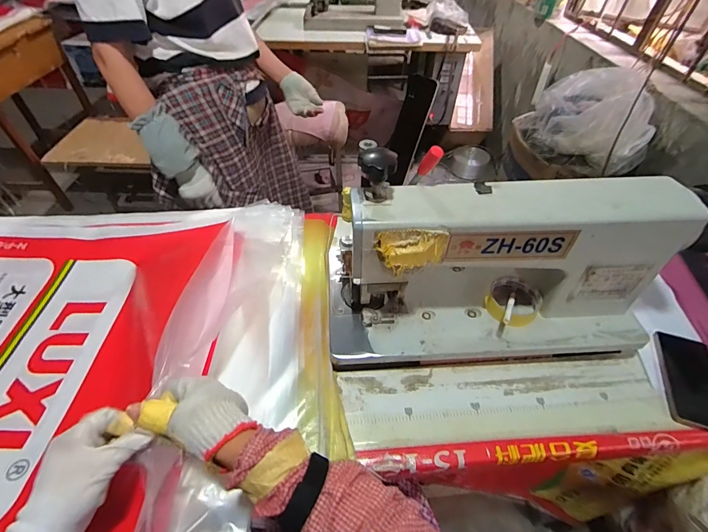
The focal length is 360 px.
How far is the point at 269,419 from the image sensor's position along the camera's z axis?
1.601ft

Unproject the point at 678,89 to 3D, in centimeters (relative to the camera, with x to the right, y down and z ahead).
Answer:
(110.8, -60.3, 122.6)

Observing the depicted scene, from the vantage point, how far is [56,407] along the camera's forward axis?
0.486 meters

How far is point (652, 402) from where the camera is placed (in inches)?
21.53

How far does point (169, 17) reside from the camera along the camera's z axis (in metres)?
0.732

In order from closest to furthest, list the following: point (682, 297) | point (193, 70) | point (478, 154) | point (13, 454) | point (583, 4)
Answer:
point (13, 454)
point (682, 297)
point (193, 70)
point (583, 4)
point (478, 154)

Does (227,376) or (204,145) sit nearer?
(227,376)

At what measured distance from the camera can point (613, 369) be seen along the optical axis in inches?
23.01

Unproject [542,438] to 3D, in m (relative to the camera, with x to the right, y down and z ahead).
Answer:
(0.266, 0.242, 0.507)

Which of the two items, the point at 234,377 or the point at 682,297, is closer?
the point at 234,377

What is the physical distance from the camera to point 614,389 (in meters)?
0.562

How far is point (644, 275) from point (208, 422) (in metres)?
0.609

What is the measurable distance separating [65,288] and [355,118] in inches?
75.28

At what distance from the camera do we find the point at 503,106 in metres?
2.212

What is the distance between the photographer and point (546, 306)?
571 mm

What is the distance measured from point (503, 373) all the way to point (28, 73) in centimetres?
231.2

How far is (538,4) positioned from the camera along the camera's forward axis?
1.861 metres

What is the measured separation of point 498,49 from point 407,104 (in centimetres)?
77.4

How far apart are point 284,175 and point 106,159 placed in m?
1.122

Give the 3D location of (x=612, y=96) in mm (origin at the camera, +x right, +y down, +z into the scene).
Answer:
(853, -557, 1185)

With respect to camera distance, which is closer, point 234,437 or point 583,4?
point 234,437

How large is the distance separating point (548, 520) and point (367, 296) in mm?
1001

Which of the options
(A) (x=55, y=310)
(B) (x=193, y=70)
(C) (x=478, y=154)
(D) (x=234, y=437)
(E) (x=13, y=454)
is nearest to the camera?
(D) (x=234, y=437)
